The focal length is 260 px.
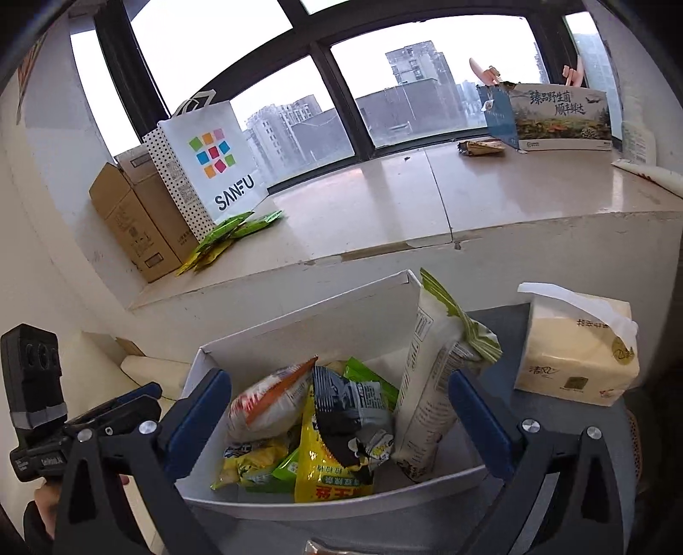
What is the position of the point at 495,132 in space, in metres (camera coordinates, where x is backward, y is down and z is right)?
(-0.495, -0.426, 0.414)

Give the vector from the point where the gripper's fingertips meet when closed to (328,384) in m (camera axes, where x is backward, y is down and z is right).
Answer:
(-0.071, 0.034, -0.008)

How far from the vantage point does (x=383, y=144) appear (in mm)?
727

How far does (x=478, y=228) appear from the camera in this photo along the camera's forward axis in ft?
0.861

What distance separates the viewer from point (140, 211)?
0.542 metres

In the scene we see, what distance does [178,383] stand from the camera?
683 millimetres

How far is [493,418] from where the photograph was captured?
7.1cm

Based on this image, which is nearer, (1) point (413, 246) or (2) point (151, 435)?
(2) point (151, 435)

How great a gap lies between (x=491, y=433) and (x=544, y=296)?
0.168m

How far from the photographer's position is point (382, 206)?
1.321 ft

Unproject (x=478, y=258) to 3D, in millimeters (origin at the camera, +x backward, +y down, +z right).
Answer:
(-283, -45, 172)

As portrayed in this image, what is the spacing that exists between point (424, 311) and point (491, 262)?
0.610 ft

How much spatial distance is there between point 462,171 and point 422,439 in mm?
442

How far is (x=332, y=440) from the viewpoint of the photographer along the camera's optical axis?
0.172m

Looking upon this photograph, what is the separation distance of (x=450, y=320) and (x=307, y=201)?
0.535m

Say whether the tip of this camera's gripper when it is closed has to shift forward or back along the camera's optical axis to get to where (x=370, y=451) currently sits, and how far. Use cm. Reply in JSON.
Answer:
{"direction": "forward", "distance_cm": 4.5}

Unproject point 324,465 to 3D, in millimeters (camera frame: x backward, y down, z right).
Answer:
(-202, 153, -11)

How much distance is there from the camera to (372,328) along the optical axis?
30.9 centimetres

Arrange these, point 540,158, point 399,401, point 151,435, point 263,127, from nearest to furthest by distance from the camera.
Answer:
point 151,435 → point 399,401 → point 540,158 → point 263,127

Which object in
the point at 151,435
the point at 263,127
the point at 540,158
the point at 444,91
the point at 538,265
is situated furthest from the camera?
the point at 263,127

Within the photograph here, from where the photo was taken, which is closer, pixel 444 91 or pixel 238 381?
pixel 238 381

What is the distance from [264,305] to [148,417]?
0.324 metres

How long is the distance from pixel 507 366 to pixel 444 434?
0.155m

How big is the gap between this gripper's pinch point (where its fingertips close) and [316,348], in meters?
0.196

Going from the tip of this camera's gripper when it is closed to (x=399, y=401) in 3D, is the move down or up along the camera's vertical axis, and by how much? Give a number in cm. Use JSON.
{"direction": "down", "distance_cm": 4.6}

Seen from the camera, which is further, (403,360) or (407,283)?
(403,360)

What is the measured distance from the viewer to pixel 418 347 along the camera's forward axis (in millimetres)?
163
